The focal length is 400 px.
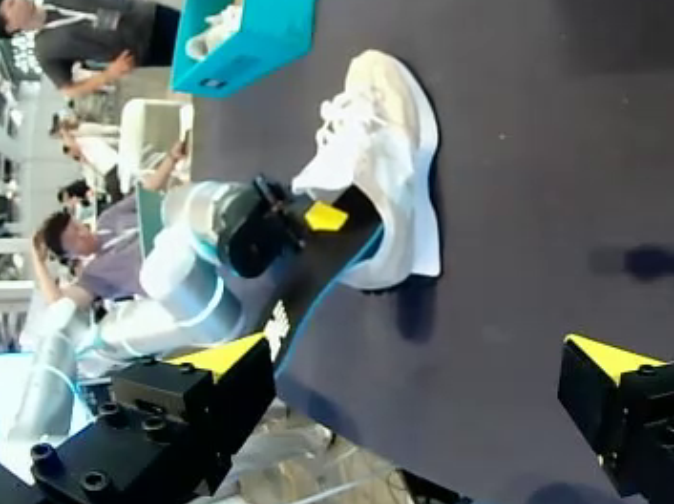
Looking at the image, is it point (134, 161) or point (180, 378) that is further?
point (134, 161)

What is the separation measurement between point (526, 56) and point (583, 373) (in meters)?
0.360

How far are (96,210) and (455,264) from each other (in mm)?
5069

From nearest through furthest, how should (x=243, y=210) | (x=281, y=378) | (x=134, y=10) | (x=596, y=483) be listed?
(x=596, y=483)
(x=243, y=210)
(x=281, y=378)
(x=134, y=10)

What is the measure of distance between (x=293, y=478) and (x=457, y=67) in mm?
2832

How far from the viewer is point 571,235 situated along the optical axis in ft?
1.074

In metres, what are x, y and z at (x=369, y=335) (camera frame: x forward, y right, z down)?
(0.555, 0.043, 0.117)

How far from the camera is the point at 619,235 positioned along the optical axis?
0.954 feet

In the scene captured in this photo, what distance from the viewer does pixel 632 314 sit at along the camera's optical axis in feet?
0.938

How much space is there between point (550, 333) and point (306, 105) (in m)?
0.499

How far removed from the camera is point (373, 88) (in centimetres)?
42.2

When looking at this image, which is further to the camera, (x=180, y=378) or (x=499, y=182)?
(x=499, y=182)

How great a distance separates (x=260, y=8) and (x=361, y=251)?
16.81 inches

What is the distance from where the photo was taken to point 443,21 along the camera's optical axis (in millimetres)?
409

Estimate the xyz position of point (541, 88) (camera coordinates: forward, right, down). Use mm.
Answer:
(331, 196, -158)

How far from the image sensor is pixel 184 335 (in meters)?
0.547

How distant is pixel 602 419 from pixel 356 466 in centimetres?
214.5

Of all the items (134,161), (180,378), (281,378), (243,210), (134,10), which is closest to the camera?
(180,378)

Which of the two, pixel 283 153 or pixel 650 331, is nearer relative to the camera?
pixel 650 331

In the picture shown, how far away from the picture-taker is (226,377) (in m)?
0.090

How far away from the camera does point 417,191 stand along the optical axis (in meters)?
0.433

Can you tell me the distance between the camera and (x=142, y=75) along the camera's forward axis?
5.187 meters

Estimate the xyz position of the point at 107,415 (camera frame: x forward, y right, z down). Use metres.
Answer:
(0.072, -0.051, 0.036)
